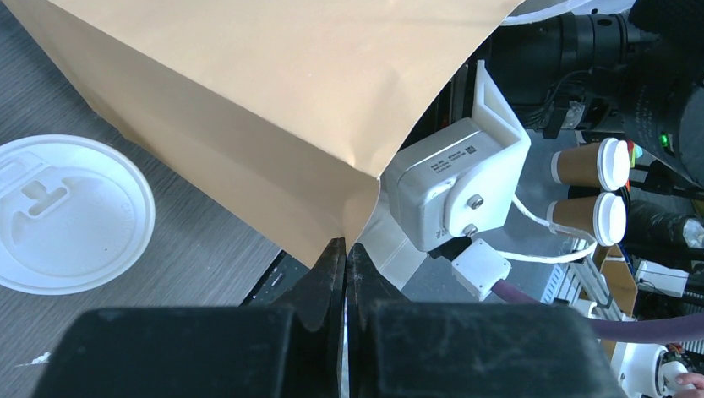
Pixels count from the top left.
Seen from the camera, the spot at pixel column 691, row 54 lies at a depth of 11.8 cm.
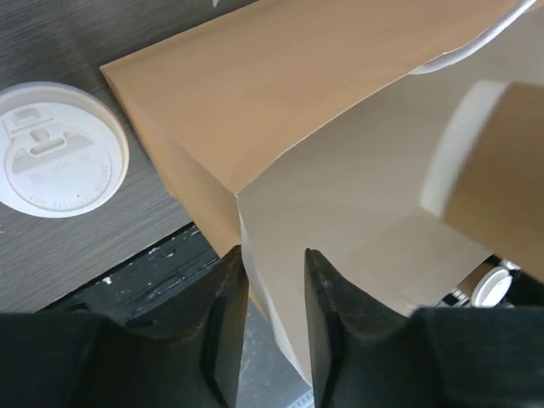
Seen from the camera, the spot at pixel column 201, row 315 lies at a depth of 7.5 cm.
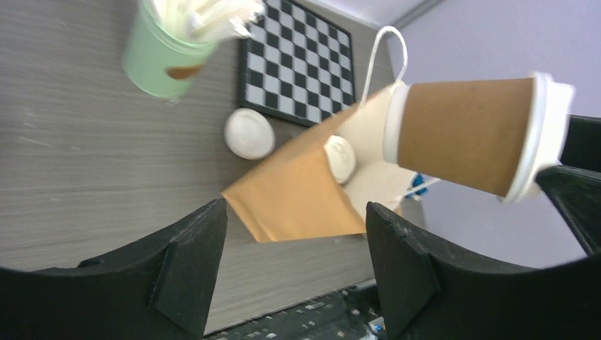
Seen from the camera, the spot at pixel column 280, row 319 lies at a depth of 53.8 cm.
